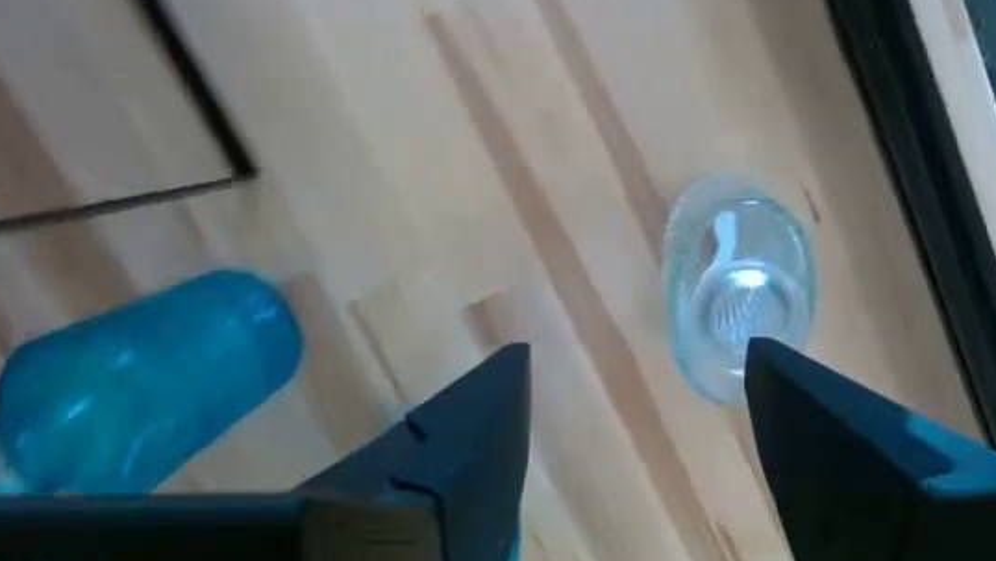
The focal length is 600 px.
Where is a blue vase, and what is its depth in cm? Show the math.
Pixel: (124, 389)
Edges: (104, 315), (165, 475)
Size in pixels = sqrt((165 - 104)**2 + (475 - 315)**2) = 171 px
Actual size ~ 6.0 cm
Distance = focal length * actual size / size in pixels = 600 * 6.0 / 171 = 21.1 cm
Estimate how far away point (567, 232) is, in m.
0.253
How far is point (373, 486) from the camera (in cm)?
5.8
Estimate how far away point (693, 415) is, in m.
0.268
